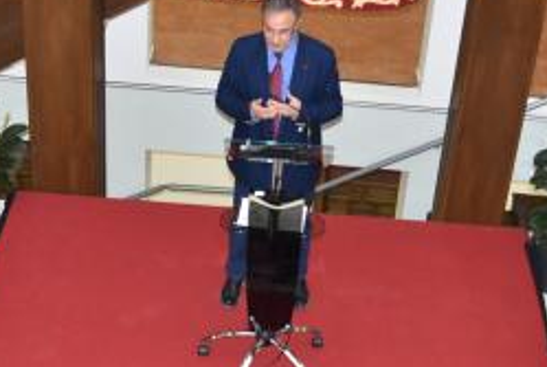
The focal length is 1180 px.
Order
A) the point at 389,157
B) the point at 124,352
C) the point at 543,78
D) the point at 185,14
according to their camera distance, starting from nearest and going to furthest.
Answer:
the point at 124,352 → the point at 389,157 → the point at 543,78 → the point at 185,14

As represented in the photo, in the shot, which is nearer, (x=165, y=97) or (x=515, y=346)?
(x=515, y=346)

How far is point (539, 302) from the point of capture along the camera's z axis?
5855mm

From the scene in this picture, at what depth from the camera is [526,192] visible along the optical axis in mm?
7306

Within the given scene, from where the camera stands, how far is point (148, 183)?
6718 millimetres

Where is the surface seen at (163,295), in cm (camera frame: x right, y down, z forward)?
(-53, 54, 577)

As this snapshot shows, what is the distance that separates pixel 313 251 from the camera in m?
6.13

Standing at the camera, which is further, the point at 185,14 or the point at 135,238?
the point at 185,14

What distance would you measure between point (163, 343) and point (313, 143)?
115 cm

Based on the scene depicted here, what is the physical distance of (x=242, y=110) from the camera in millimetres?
5546

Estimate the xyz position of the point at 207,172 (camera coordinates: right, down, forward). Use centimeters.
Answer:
(-38, -6, 687)

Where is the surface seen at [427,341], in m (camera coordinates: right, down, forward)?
(0.73, 0.75, 5.58)

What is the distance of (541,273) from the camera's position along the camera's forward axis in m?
6.34

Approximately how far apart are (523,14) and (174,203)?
2123 millimetres

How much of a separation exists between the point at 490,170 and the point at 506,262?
520 millimetres

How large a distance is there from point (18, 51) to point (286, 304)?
2.88 metres

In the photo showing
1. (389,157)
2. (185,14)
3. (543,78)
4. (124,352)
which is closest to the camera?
(124,352)

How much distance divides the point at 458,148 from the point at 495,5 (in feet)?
2.69

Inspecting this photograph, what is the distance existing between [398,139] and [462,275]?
0.96 metres

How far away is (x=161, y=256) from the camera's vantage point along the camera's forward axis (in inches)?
237

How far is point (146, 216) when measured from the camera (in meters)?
6.31

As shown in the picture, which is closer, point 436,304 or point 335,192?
point 436,304

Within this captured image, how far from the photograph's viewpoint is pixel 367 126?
21.9 feet
